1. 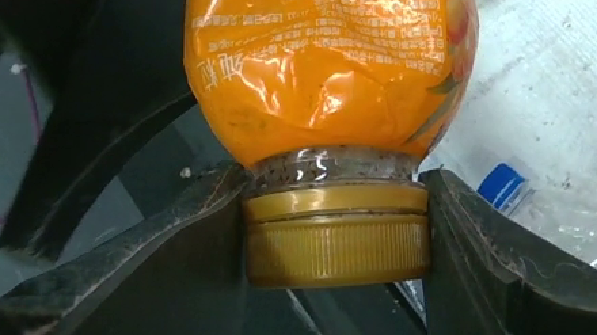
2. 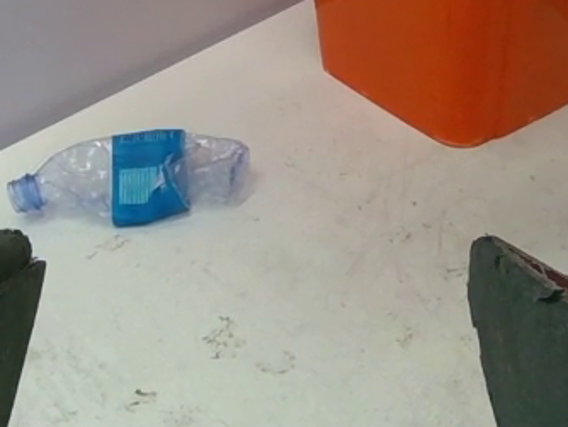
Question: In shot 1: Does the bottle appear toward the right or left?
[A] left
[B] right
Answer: B

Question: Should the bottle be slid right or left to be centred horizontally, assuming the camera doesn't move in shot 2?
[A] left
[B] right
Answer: B

